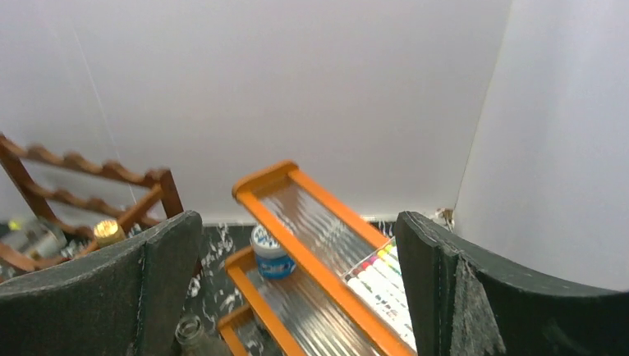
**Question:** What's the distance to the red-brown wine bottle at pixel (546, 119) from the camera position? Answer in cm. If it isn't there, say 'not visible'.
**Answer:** not visible

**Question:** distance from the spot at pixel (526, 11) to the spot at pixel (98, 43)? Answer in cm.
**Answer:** 74.0 cm.

